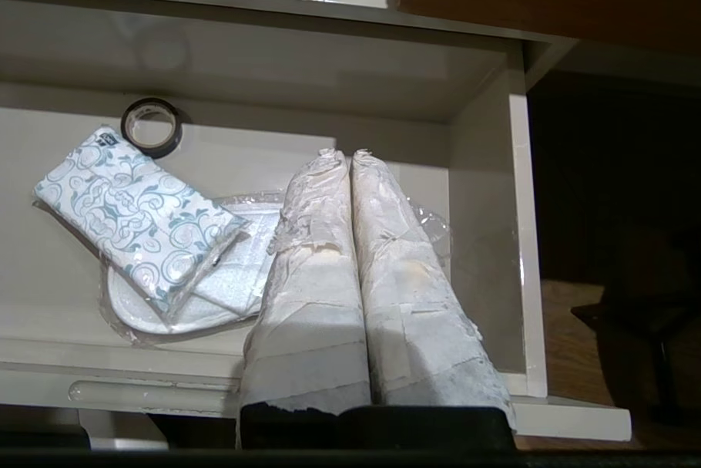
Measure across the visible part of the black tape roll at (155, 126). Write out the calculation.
Real size ≈ 6.9 cm
Edge pixels: (130, 106), (177, 145)
Apparent size = √((177 − 130)² + (145 − 106)²) = 61 px
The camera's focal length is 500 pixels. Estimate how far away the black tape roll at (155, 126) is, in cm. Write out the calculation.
Depth = focal length × real size ÷ apparent size = 500 × 6.9 ÷ 61 = 56.6 cm
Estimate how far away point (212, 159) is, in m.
0.544
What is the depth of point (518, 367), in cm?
38.5
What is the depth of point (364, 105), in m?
0.544
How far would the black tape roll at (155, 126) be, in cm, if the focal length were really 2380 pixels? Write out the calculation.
Depth = focal length × real size ÷ apparent size = 2380 × 6.9 ÷ 61 = 269.2 cm
